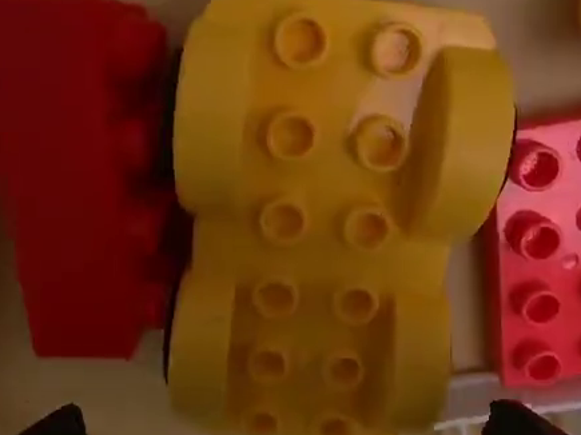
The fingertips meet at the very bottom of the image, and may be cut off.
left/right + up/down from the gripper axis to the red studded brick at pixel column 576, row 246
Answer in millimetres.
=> Go 63 millimetres right and 22 millimetres up.
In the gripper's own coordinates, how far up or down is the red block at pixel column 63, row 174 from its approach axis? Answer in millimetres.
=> It's 45 millimetres up in the gripper's frame.
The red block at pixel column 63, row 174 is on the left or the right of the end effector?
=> Should be left.
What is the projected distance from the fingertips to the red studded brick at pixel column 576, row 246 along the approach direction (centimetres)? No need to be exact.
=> Approx. 3 centimetres.
